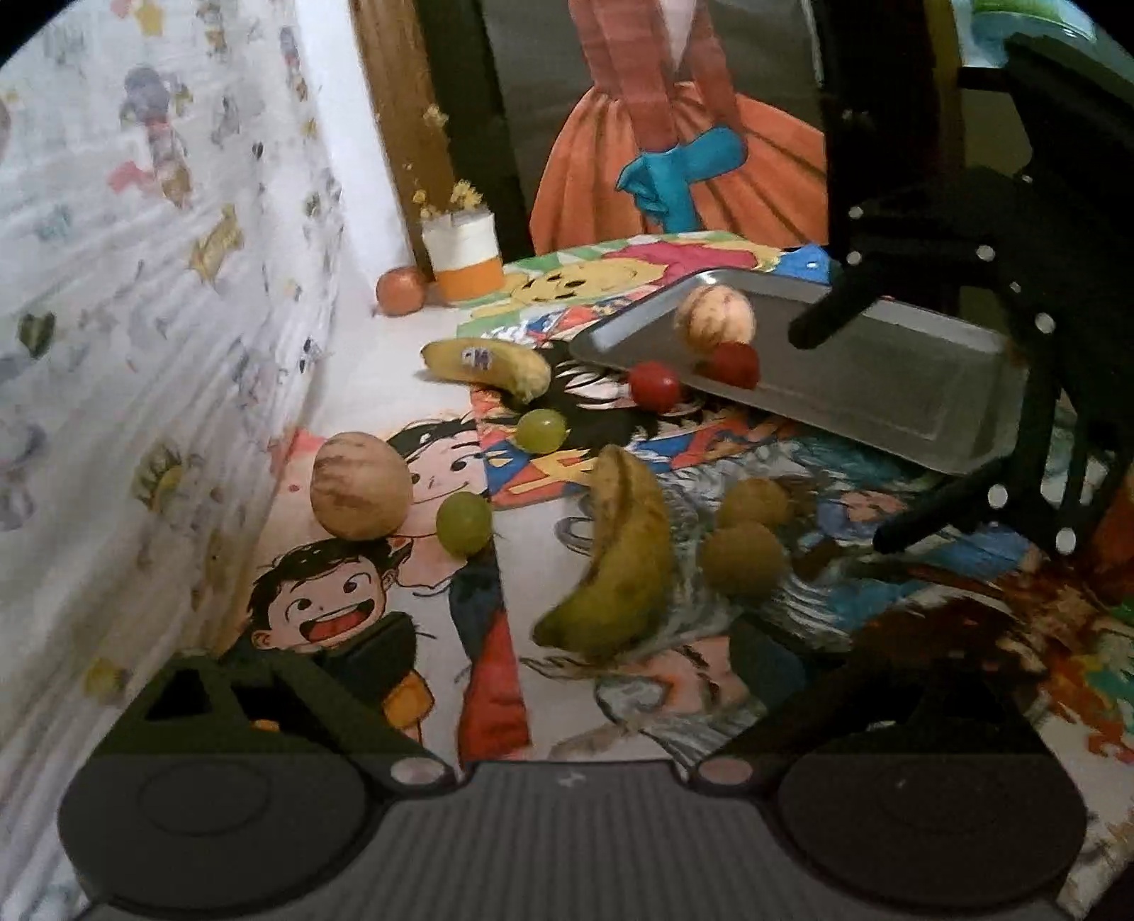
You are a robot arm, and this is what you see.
In the frame, the orange fruit at x=401, y=291 relative to the large banana at x=617, y=560 is on the left.
The orange fruit at x=401, y=291 is placed, relative to the metal tray at x=887, y=397, to the left in this shot.
In distance from the camera, the pale round fruit at x=713, y=316 compared with the orange fruit at x=401, y=291 is closer.
For the brown round fruit at x=360, y=496 to be centred across the width of the image, it must move to the right.
